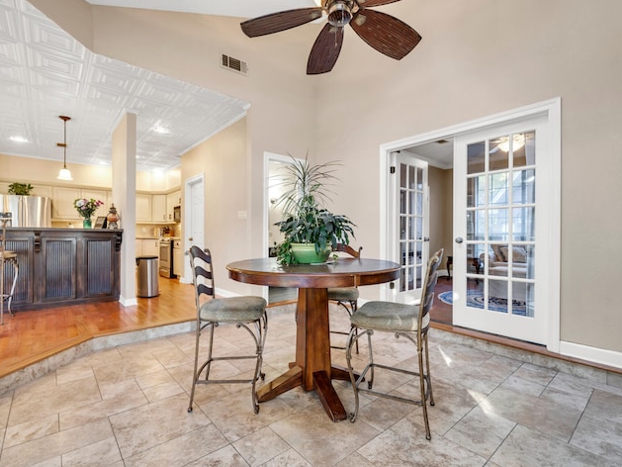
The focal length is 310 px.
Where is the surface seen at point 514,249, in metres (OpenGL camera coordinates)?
(1.90, -0.15, -2.86)

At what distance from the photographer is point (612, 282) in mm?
2292

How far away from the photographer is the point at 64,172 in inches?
201

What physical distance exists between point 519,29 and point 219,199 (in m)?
4.21

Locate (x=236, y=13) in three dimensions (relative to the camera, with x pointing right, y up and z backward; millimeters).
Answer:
(-896, 2663, -3737)

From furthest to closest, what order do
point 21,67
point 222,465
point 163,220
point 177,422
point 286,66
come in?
point 163,220 → point 286,66 → point 21,67 → point 177,422 → point 222,465

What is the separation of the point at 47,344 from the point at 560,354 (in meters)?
4.22

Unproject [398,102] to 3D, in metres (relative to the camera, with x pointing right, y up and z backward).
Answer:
(1.04, 1.57, -3.69)

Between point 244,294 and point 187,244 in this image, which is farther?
point 187,244

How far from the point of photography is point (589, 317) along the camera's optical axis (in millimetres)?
2384

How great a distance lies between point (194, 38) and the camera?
3.57 meters

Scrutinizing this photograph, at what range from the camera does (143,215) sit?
7.76 metres

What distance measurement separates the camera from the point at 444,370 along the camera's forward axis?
2421 millimetres

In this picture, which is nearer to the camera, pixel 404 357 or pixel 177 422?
pixel 177 422

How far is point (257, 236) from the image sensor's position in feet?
13.4

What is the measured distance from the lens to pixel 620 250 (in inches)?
89.1

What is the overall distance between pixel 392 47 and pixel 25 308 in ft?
16.0

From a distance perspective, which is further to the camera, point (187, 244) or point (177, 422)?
point (187, 244)

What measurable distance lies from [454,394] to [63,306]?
4.53 m

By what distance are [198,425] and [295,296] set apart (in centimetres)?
330

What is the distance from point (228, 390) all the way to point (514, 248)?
2.73m

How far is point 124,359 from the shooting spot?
8.68 ft

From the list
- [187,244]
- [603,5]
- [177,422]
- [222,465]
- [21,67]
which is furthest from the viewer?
[187,244]
